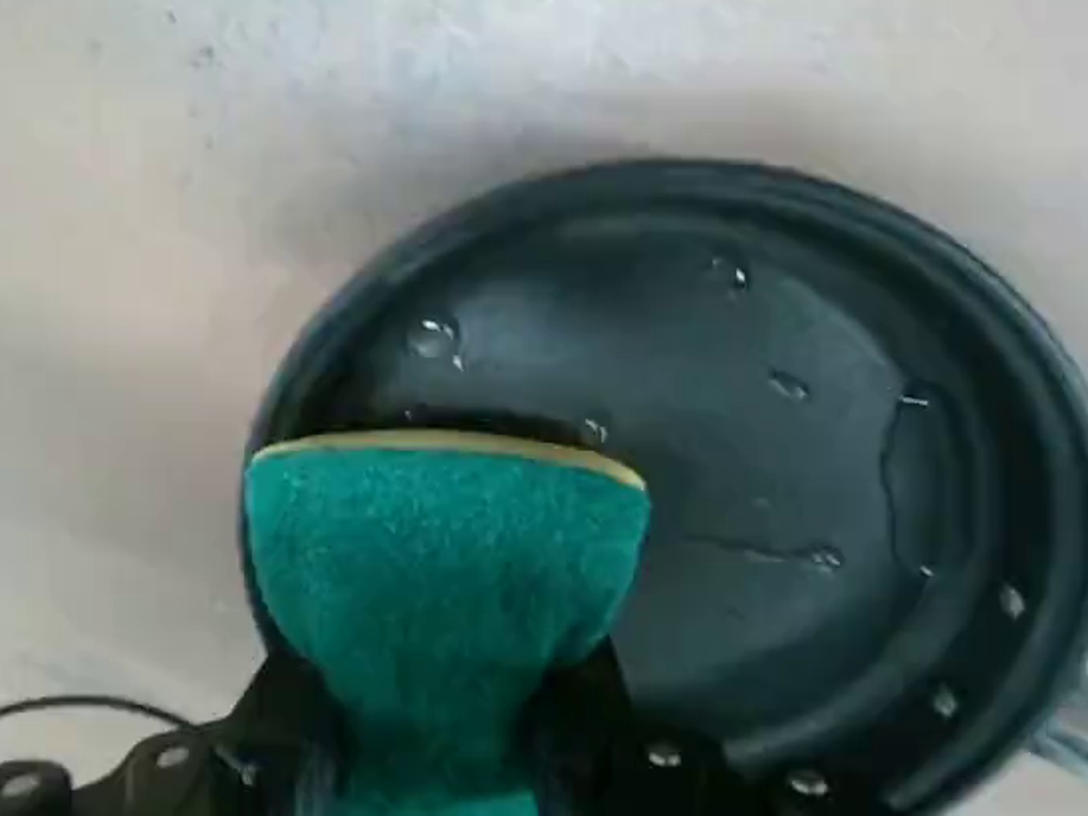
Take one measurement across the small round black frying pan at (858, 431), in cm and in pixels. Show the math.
Physical span ≈ 14.5 cm
Edges: (423, 227), (1081, 661)
Span in pixels = √((1081 − 423)² + (661 − 227)²) = 788 px
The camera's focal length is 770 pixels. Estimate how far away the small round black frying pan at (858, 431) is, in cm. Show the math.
Depth = focal length × physical span ÷ span in pixels = 770 × 14.5 ÷ 788 = 14.2 cm
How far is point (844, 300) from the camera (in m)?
0.145
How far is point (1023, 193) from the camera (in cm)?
13.6
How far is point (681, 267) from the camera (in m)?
0.148
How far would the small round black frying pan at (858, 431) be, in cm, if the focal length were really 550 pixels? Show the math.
Depth = focal length × physical span ÷ span in pixels = 550 × 14.5 ÷ 788 = 10.1 cm
